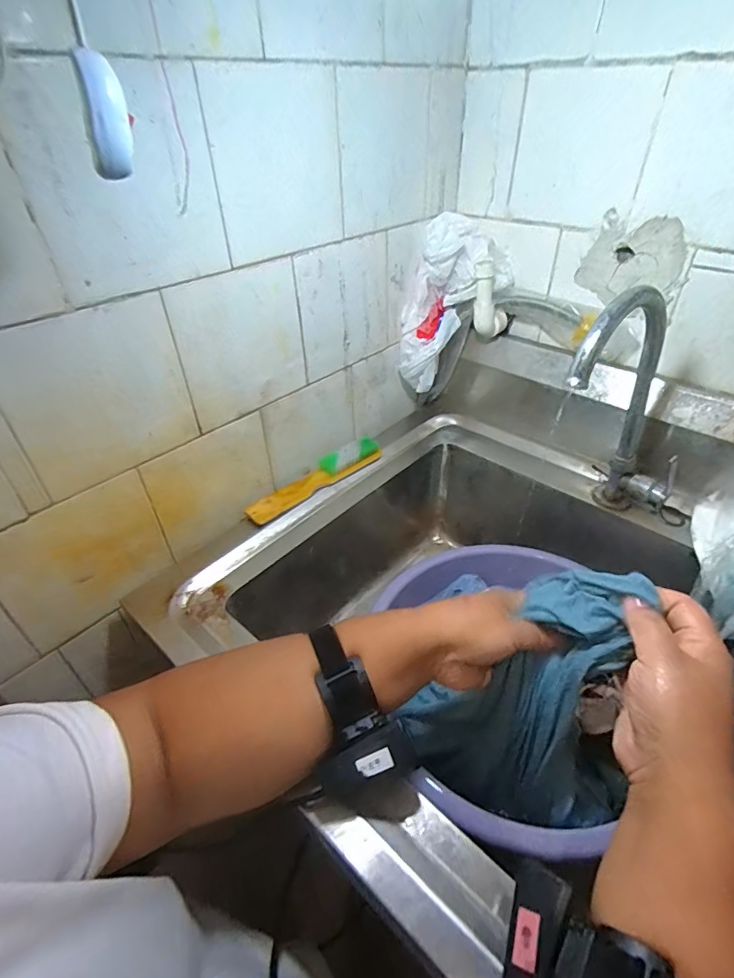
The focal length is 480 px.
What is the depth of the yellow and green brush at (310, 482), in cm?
61.8
